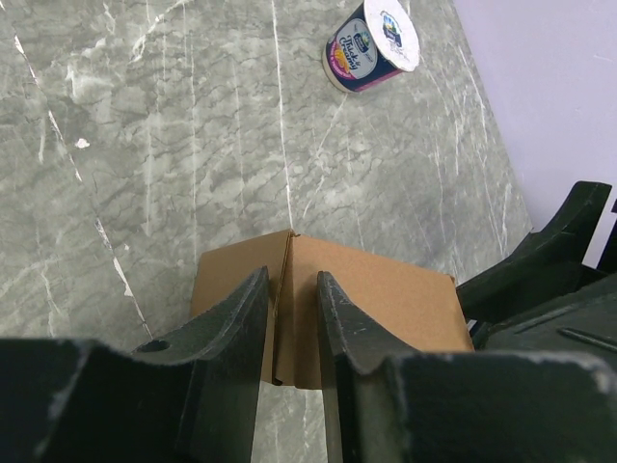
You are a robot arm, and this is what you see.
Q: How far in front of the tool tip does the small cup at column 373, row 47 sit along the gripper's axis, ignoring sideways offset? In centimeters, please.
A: 22.6
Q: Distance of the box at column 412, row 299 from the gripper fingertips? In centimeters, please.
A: 6.6
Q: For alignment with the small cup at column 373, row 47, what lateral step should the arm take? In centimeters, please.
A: 5.6 right
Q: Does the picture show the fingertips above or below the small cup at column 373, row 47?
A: below
